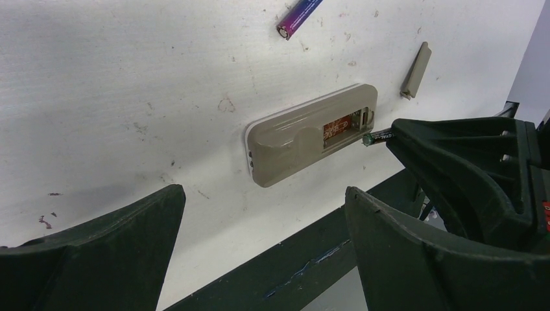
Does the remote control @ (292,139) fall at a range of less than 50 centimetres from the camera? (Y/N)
Y
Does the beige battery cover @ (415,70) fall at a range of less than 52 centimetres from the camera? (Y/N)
Y
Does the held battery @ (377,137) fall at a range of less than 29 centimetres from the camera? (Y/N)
Y
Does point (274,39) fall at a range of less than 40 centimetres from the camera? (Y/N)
Y
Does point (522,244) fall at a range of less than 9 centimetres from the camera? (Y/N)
N
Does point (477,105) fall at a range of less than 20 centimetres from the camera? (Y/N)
N
